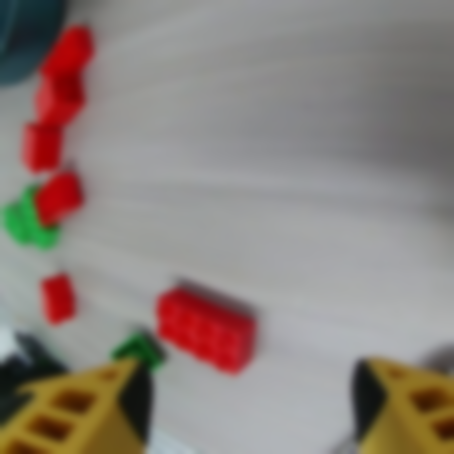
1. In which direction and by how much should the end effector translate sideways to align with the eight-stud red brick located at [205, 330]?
32 mm left.
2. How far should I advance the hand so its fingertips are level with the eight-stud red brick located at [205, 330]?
Approximately 78 mm.
